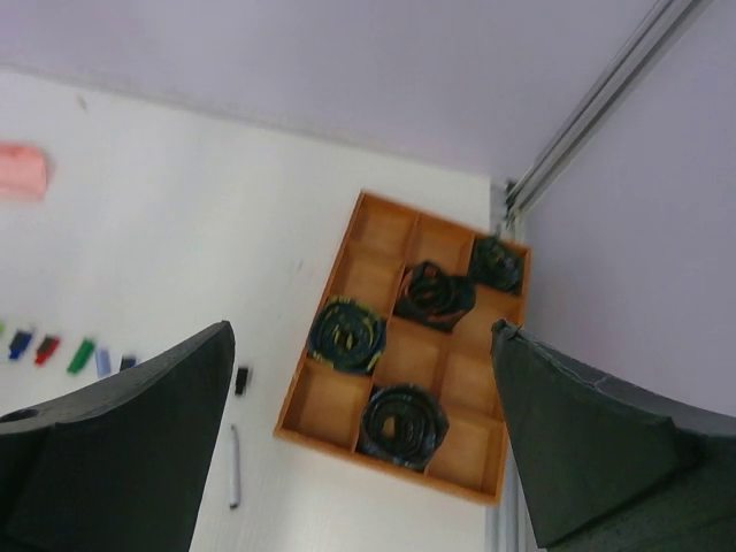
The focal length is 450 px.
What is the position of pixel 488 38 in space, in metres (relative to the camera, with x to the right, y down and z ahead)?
(0.148, -0.293, 0.546)

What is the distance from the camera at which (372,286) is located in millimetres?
622

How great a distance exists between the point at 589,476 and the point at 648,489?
0.061 ft

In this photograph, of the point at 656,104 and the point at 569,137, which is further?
the point at 569,137

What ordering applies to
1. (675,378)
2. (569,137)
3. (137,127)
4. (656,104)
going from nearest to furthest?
(675,378) < (656,104) < (569,137) < (137,127)

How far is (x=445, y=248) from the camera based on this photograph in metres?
0.661

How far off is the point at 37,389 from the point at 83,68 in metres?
0.473

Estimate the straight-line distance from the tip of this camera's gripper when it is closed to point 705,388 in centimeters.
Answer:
35.4

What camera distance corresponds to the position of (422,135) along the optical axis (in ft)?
2.288

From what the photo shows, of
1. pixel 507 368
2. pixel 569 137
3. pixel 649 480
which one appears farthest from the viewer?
pixel 569 137

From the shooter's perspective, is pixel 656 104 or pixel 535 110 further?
pixel 535 110

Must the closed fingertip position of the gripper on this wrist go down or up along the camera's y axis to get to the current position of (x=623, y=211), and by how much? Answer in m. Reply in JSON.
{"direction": "up", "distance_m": 0.093}

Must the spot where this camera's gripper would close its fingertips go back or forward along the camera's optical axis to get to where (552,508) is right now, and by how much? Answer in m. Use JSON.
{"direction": "back", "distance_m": 0.048}

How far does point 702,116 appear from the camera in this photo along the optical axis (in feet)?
1.389

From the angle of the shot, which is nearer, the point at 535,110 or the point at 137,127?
the point at 535,110

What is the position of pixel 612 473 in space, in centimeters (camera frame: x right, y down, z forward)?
(4.2, 3.4, 7.6)

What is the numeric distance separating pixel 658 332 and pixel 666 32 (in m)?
0.325

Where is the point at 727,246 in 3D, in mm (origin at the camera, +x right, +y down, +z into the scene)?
(297, -25, 367)

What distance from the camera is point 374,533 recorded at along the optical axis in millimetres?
497

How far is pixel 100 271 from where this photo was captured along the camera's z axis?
568mm

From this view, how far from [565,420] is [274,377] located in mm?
491

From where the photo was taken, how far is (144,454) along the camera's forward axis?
8.9cm

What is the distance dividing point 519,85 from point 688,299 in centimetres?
35.3

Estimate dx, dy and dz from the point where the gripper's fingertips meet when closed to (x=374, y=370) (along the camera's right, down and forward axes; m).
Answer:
(0.009, 0.091, 0.369)

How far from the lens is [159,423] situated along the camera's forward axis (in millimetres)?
95

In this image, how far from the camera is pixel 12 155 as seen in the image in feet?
1.967

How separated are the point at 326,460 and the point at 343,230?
1.031 ft
